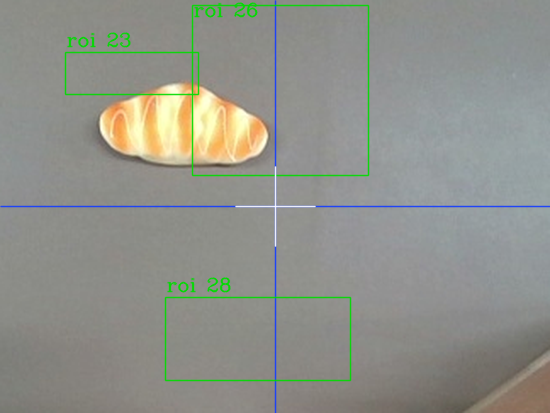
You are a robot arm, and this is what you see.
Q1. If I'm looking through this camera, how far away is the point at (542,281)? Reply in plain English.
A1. That's 0.571 meters.

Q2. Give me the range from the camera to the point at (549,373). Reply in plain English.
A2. The point at (549,373) sits about 0.535 meters away.

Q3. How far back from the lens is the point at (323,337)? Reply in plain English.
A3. Maybe 0.551 meters.

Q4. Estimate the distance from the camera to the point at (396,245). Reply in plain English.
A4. Somewhere near 0.561 meters.

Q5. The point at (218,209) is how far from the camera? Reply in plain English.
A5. 0.548 meters.

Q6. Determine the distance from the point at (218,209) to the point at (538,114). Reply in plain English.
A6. The distance is about 0.276 meters.

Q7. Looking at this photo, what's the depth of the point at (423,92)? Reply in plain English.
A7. Roughly 0.569 meters.

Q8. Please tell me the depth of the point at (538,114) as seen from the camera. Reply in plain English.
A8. It's 0.578 meters away.

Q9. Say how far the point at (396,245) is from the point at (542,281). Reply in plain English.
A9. Roughly 0.127 meters in a straight line.

